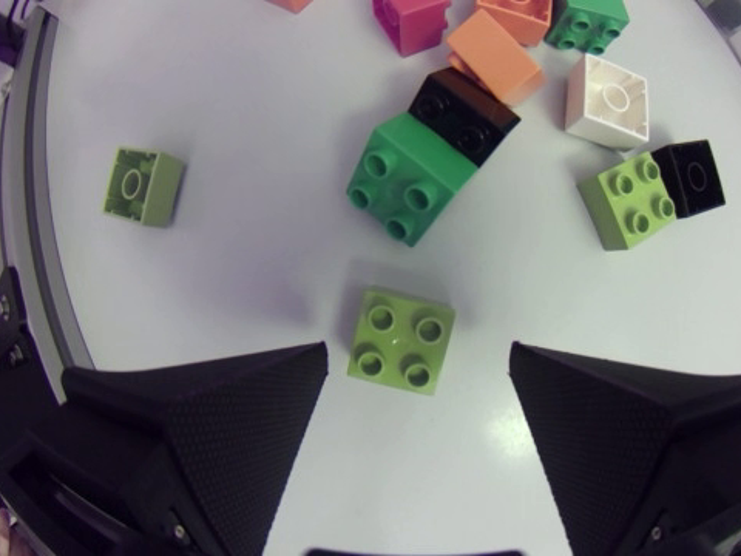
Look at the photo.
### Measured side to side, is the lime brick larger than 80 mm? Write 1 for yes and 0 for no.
0

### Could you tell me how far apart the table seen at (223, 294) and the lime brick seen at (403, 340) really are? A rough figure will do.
Somewhere around 81 mm.

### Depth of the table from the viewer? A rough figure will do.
132 mm.

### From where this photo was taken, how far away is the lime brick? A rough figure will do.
Its depth is about 116 mm.

